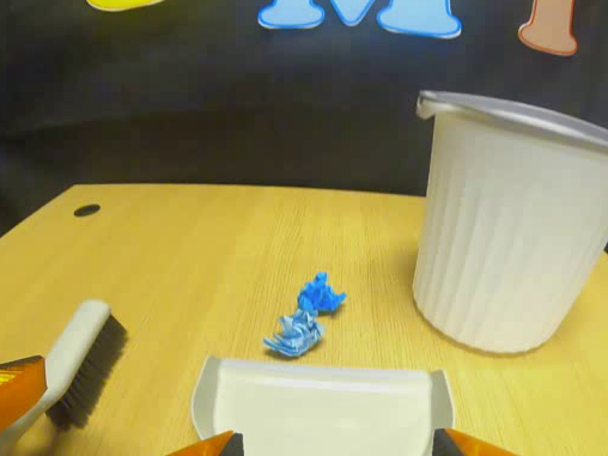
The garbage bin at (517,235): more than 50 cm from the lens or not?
No.
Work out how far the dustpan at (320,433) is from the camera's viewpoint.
Maybe 25.4 cm.
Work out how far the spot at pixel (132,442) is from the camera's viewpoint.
24.0 cm or so.
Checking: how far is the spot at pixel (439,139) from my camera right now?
About 31.0 cm.
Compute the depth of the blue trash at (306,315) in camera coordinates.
The camera is 35.2 cm from the blue trash at (306,315).
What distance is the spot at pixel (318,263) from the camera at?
It's about 49.0 cm away.
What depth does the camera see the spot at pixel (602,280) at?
Depth: 44.6 cm.
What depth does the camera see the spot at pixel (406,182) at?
Looks like 72.0 cm.
